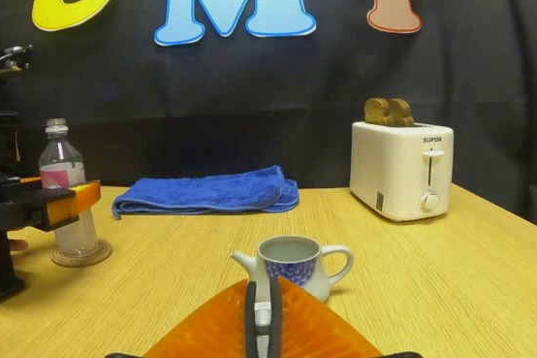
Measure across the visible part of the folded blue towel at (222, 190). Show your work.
Actual size ~ 34.7 cm
Edges: (123, 193), (298, 188)
Size in the image = sqrt((298 - 123)**2 + (193 - 188)**2) = 175 px
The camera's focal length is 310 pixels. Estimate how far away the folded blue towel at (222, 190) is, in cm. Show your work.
Distance from the camera = focal length * actual size / size in the image = 310 * 34.7 / 175 = 61.5 cm
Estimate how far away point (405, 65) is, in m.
0.64
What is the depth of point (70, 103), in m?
0.65
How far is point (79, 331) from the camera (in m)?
0.20
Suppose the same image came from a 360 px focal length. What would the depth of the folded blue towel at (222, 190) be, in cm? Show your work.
Distance from the camera = focal length * actual size / size in the image = 360 * 34.7 / 175 = 71.4 cm
